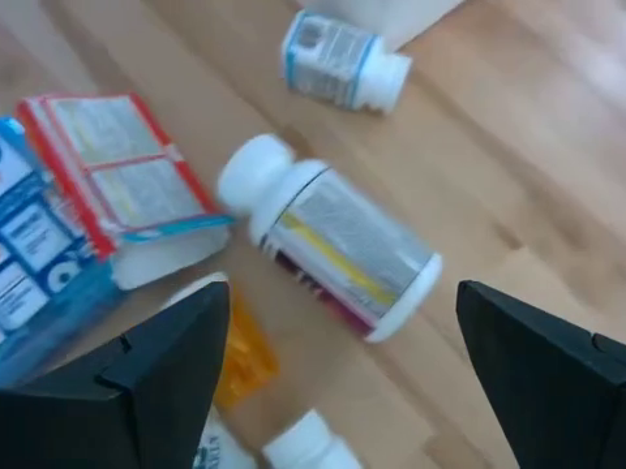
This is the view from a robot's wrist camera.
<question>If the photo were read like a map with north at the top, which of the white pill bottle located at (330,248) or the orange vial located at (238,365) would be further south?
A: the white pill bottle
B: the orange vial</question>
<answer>B</answer>
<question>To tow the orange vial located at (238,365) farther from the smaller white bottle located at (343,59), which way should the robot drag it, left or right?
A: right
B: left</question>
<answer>B</answer>
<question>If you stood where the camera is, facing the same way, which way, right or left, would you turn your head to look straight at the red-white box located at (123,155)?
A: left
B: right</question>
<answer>A</answer>
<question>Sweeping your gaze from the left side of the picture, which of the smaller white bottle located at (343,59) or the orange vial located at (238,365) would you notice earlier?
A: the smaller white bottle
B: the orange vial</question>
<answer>B</answer>
